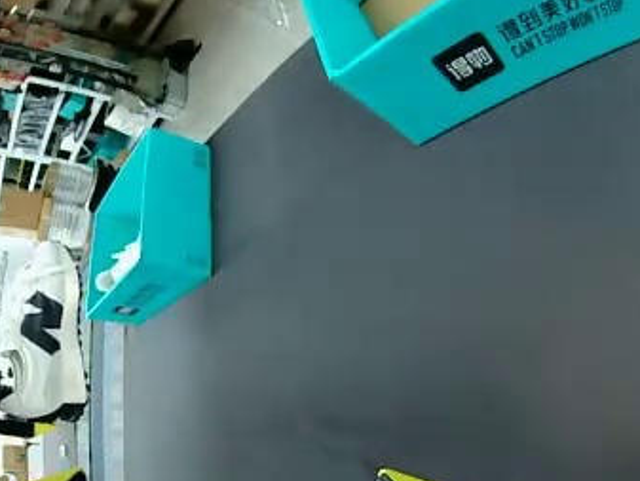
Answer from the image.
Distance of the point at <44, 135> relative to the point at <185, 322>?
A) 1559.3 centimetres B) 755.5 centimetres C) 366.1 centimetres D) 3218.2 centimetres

C)

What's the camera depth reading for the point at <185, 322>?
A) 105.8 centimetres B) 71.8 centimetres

B)

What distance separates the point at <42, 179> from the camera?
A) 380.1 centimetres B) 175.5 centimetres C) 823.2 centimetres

A)

